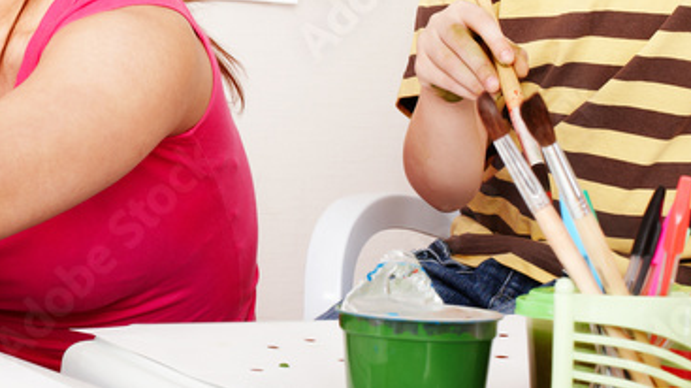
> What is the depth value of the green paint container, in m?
approx. 1.40 m
